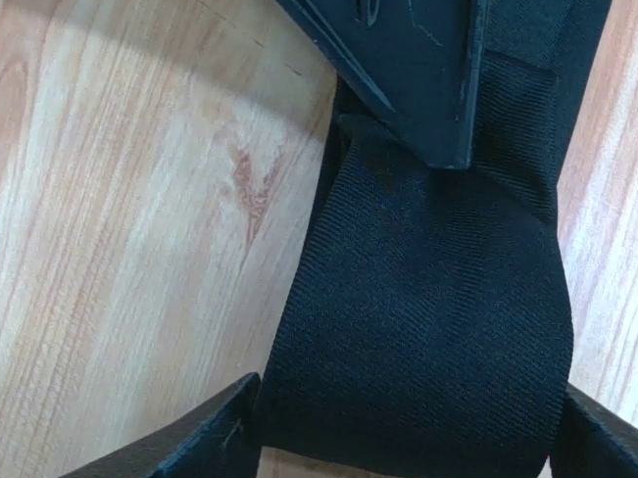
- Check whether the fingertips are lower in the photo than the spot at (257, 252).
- Yes
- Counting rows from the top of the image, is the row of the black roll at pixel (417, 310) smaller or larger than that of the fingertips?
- Smaller
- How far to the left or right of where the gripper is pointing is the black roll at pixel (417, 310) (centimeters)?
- Right by 0.3 cm
